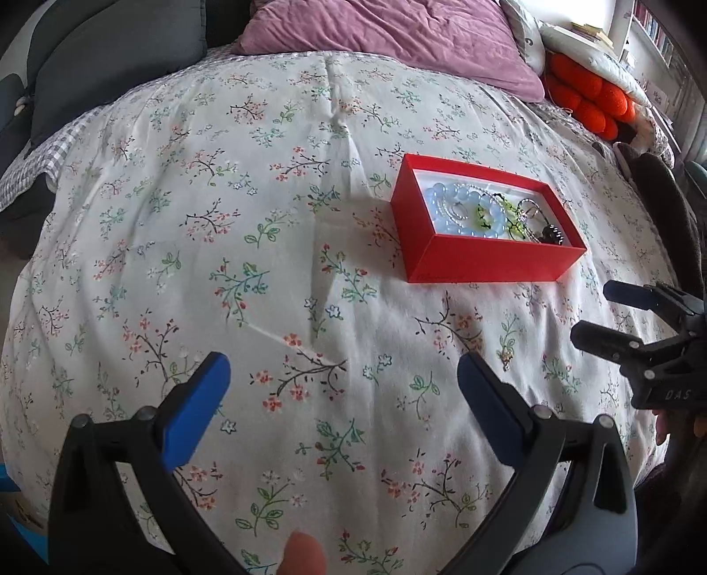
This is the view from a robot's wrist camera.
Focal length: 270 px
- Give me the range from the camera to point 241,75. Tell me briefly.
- The camera is separated from point 241,75 by 0.321 m.
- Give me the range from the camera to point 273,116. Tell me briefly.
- The camera is separated from point 273,116 by 0.301 m.
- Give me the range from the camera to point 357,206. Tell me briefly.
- The camera is separated from point 357,206 by 0.237 m.
